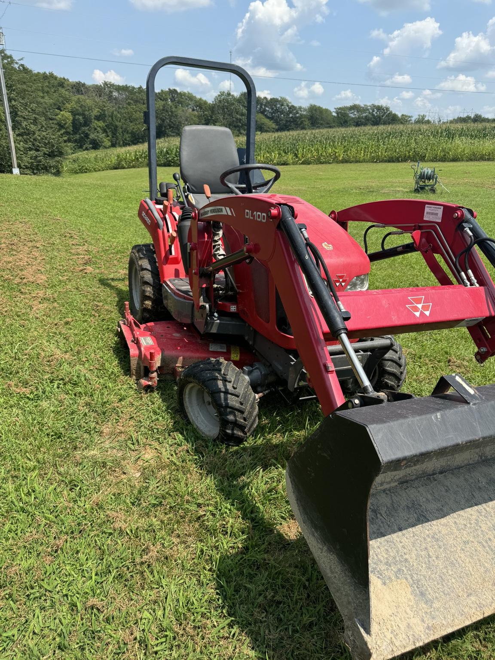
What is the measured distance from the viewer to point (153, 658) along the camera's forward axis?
180cm

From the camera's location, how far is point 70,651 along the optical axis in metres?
1.82

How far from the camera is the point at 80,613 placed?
195 cm

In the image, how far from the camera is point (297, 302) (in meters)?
2.27

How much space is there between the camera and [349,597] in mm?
1681

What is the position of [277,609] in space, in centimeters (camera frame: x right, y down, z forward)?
(12, 115, 200)

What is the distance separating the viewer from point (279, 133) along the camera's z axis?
33.2 meters

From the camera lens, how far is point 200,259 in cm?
331

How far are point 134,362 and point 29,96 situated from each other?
129ft

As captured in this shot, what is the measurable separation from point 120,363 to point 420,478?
2.64 meters

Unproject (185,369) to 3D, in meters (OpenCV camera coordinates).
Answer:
(-0.38, 0.24, 3.04)

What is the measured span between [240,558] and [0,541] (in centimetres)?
110

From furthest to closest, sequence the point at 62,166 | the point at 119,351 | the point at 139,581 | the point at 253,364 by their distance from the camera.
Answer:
the point at 62,166, the point at 119,351, the point at 253,364, the point at 139,581

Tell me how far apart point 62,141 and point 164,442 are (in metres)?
33.5

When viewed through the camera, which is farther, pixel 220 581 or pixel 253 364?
pixel 253 364

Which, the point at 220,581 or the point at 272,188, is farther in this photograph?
the point at 272,188

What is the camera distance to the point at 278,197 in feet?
9.30

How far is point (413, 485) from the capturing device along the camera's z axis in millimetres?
2041

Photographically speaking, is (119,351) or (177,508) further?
(119,351)

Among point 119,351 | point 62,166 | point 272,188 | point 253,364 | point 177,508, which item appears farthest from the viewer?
point 62,166

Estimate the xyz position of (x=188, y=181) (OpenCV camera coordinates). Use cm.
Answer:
(-56, -143, 470)

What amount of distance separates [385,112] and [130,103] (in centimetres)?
3055

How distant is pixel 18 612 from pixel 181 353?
1911 mm
